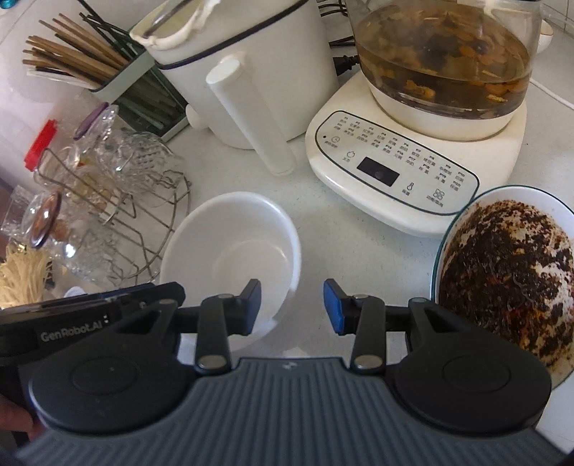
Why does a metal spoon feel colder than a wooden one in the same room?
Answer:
Metal conducts heat away from your hand faster than wood does.
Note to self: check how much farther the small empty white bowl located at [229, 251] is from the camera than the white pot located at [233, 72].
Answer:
0.087 metres
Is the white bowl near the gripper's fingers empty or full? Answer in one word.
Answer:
Empty
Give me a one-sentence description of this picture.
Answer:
A black two-fingered gripper reaches over a kitchen counter with a white bowl, a white pot, a glass vessel on a white base, a wire rack of glass jars and a bowl of dark brown contents.
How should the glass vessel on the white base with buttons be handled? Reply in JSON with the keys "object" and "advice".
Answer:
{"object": "glass vessel on the white base", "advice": "Treat it as possibly hot, keep it upright so the liquid does not spill, and avoid knocking the glass."}
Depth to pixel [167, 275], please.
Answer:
0.187 metres
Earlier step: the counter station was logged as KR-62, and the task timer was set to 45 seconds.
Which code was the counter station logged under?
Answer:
KR-62
